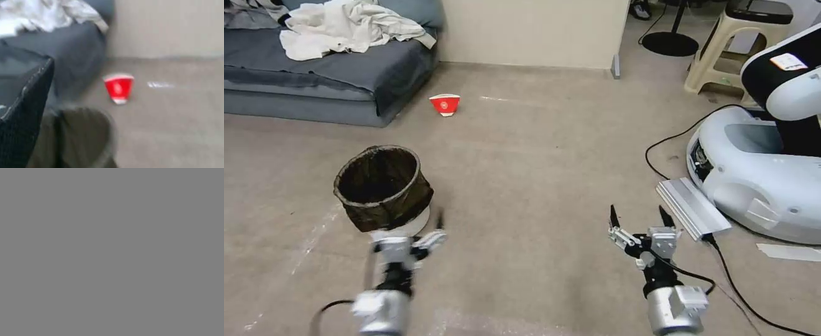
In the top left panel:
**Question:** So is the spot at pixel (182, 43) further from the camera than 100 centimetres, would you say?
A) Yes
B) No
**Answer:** A

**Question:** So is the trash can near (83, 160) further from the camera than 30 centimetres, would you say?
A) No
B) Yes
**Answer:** B

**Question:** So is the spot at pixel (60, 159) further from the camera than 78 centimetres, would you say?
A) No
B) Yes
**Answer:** A

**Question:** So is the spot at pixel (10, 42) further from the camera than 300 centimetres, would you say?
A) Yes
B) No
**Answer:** B

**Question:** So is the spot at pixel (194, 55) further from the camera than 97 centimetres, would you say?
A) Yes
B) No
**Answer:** A

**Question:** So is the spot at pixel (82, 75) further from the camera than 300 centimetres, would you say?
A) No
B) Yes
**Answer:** A

